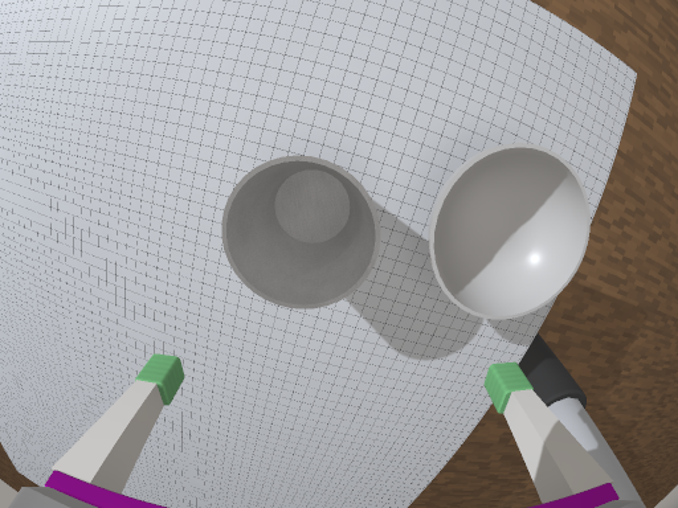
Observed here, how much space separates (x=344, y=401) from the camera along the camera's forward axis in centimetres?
34.0

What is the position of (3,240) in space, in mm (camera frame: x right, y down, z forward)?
(-408, -17, 288)

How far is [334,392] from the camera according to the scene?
336 mm

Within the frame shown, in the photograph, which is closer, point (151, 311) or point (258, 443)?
point (151, 311)

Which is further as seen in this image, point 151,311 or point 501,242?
point 151,311

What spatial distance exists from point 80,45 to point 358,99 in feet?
0.863

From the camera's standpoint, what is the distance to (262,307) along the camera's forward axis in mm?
303

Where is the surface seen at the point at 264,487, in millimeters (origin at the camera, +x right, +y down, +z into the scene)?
(-105, 327, 408)

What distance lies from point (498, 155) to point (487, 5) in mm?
124

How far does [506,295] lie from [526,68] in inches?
7.33

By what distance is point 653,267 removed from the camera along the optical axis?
1072 mm

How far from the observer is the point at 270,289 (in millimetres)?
215

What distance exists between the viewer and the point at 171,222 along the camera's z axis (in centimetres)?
27.7

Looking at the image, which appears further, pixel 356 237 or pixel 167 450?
pixel 167 450

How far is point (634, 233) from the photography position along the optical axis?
1.024 meters

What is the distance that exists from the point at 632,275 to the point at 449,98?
4.658 feet

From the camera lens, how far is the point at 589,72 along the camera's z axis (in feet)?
0.721
